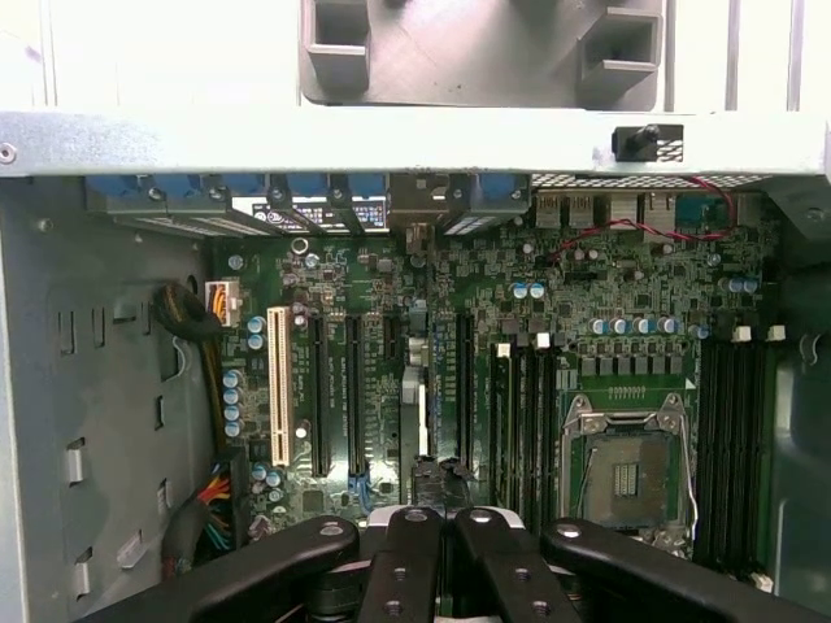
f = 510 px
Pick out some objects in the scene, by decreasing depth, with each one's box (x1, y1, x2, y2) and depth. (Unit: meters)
- green motherboard: [213, 210, 778, 550]; 0.293 m
- gray plastic part: [299, 0, 664, 110]; 0.292 m
- gray plastic part: [579, 8, 662, 108]; 0.281 m
- gray plastic part: [303, 0, 370, 93]; 0.274 m
- black cable bundle: [161, 496, 210, 579]; 0.225 m
- black cable bundle: [153, 282, 225, 452]; 0.219 m

